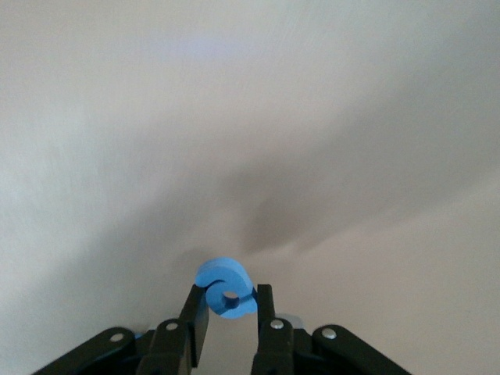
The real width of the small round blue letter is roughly 1.0 inches.
